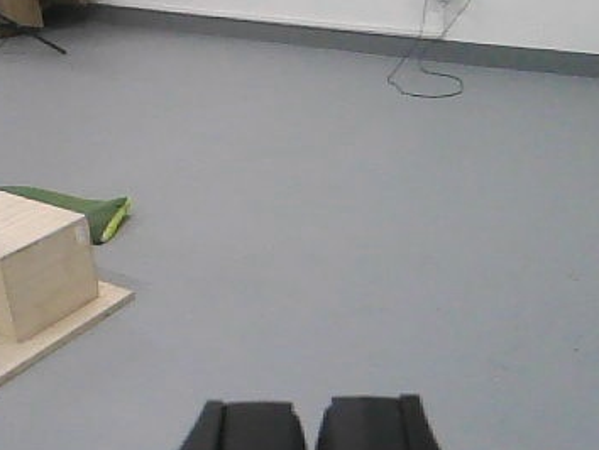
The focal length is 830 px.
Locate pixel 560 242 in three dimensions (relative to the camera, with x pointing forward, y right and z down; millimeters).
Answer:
(2086, 654, 45)

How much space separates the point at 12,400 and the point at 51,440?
162 millimetres

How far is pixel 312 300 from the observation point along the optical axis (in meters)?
1.884

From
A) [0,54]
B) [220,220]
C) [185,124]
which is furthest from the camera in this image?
[0,54]

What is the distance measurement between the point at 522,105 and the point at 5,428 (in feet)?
7.237

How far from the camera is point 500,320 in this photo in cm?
177.5

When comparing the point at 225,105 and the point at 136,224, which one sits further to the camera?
the point at 225,105

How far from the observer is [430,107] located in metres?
3.101

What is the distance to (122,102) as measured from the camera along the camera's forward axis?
11.003ft

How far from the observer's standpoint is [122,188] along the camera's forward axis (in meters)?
2.547

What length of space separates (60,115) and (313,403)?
6.827 feet

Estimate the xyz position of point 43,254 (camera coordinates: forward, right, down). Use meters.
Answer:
(1.738, -0.528, 0.062)

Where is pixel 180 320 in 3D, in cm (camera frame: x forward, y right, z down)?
(183.2, -26.1, 21.0)

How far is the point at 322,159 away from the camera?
105.46 inches

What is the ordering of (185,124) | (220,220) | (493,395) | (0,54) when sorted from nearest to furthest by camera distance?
1. (493,395)
2. (220,220)
3. (185,124)
4. (0,54)

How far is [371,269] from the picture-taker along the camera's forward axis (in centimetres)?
200.8

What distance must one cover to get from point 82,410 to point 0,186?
1.086 metres

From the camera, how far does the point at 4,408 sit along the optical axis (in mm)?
1575

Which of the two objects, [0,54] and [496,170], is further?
[0,54]

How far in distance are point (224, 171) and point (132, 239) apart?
50.1 cm

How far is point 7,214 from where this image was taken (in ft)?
6.073

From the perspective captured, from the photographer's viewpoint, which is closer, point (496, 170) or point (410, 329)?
point (410, 329)

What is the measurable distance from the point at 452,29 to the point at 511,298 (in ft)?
6.632
